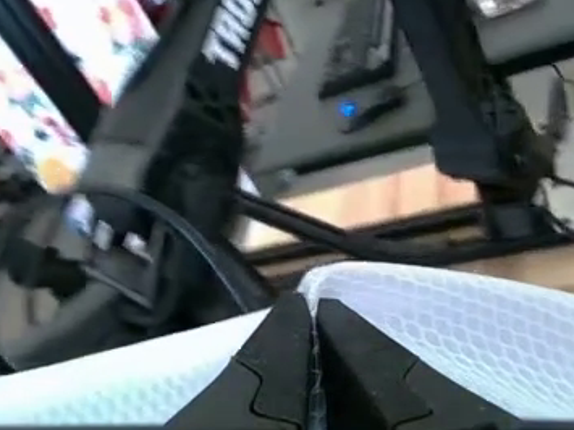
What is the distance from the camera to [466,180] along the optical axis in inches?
19.20

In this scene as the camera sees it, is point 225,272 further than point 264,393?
Yes

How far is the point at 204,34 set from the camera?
0.891ft

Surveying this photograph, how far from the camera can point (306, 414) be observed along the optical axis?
0.064 meters

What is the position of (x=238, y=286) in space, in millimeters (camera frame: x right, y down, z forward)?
(-24, 35, 255)

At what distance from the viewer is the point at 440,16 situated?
386mm

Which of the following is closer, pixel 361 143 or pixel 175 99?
pixel 175 99

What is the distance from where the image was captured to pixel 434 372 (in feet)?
0.229

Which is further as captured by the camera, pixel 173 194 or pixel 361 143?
pixel 361 143

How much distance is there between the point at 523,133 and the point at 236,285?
0.320m

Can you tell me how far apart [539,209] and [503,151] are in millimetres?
103

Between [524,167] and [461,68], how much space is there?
4.49 inches

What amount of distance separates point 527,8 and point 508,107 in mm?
630

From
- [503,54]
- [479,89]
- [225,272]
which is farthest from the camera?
[503,54]

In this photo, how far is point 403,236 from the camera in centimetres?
68.1

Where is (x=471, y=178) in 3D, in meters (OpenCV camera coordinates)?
(0.167, -0.033, 0.484)

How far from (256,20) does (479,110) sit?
0.748 feet

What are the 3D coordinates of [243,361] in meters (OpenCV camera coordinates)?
(-0.006, 0.020, 0.072)

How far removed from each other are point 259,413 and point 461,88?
16.00 inches

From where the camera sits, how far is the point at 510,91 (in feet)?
1.467

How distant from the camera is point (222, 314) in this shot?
261mm

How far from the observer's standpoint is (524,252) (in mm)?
568

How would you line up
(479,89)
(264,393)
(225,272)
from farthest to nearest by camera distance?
(479,89)
(225,272)
(264,393)
